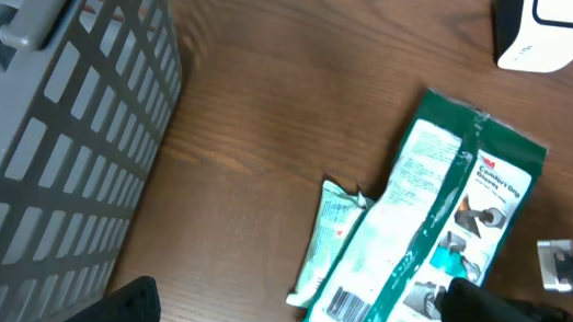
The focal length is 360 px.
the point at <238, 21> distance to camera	43 centimeters
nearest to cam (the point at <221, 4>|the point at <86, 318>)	the point at <86, 318>
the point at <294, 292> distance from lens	37 centimeters
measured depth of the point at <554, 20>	39 centimeters
